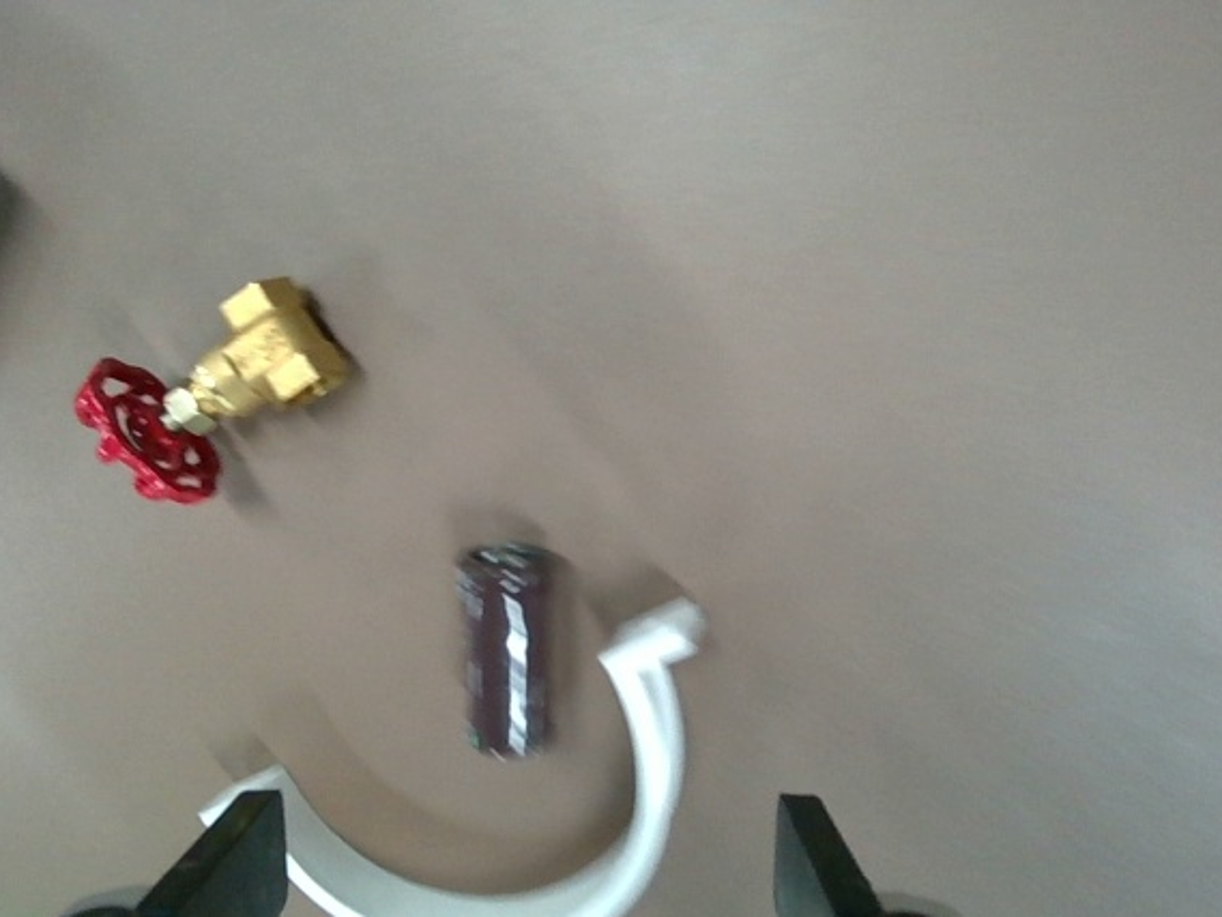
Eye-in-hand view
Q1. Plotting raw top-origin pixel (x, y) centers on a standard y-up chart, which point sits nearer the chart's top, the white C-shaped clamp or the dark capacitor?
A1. the white C-shaped clamp

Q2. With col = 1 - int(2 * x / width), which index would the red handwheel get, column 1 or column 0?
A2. column 1

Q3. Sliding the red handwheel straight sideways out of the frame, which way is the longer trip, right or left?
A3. right

